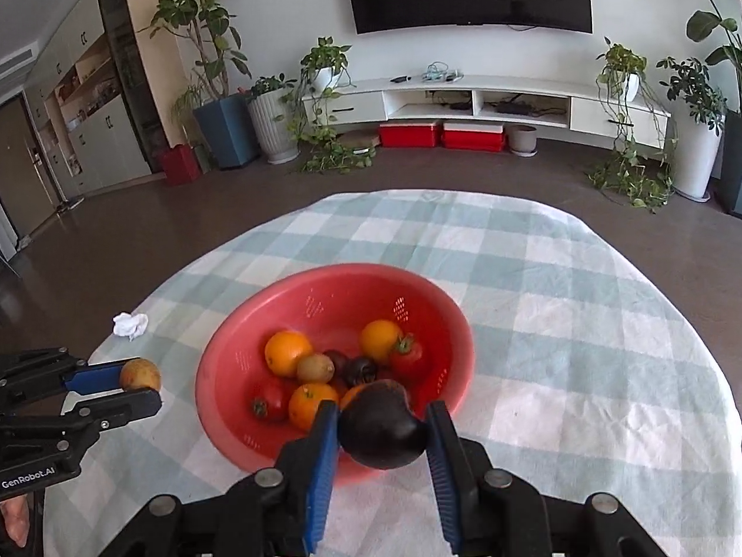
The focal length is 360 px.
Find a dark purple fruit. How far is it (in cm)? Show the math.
Pixel: (383, 432)
Edges: (357, 393), (403, 466)
Apparent span = √((403 − 357)² + (466 − 393)²) = 86 px
Actual span ≈ 2.9 cm
Depth = focal length × actual span ÷ apparent span = 360 × 2.9 ÷ 86 = 12.1 cm
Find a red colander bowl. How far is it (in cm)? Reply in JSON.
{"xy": [239, 417], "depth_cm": 23.7}
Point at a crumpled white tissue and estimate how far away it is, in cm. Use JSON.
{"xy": [131, 324], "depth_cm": 36.6}
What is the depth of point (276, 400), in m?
0.257
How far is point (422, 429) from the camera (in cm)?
11.3
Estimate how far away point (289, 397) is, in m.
0.265
